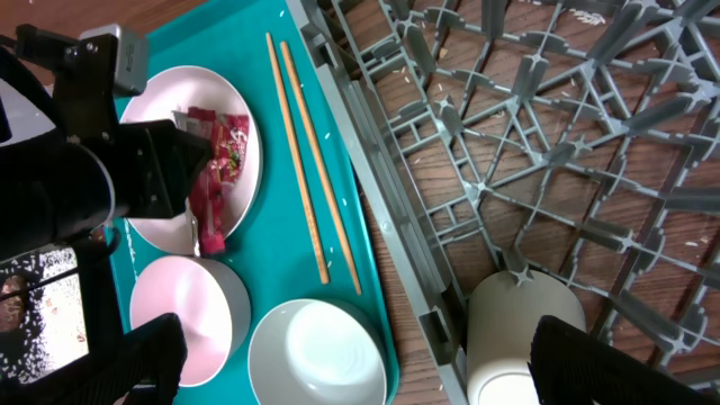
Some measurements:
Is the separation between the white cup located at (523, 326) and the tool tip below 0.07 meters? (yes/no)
No.

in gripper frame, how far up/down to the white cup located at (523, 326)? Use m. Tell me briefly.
Move the gripper 0.070 meters down.

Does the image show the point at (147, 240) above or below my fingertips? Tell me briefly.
In the image, the point at (147, 240) is above the fingertips.

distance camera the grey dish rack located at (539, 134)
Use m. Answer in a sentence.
The distance between the camera and the grey dish rack located at (539, 134) comes out to 0.259 meters.

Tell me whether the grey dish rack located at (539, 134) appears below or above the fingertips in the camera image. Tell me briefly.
In the camera image, the grey dish rack located at (539, 134) is above the fingertips.

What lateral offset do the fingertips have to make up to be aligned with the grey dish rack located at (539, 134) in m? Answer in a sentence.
The off-center distance of the grey dish rack located at (539, 134) from the gripper centerline is 0.129 meters right.

